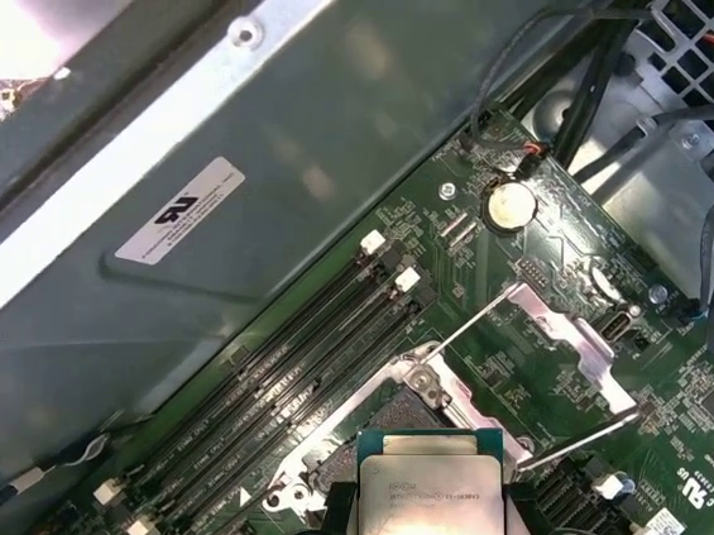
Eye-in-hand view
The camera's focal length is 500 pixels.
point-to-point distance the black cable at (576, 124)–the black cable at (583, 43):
0.042 m
